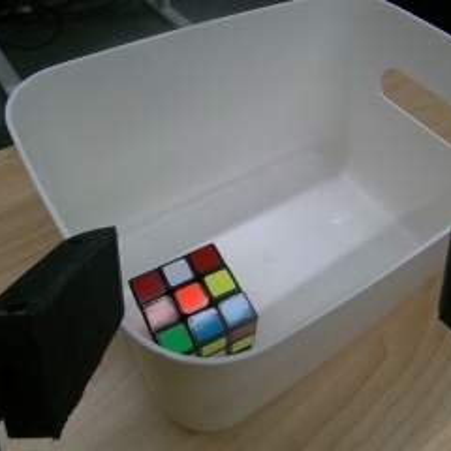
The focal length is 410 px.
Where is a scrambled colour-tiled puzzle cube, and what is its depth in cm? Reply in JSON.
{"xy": [198, 309], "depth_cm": 22.7}
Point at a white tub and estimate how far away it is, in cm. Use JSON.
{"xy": [218, 134], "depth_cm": 31.3}
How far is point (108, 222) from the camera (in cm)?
29.6
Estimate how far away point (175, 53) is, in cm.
24.6
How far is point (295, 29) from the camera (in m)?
0.290
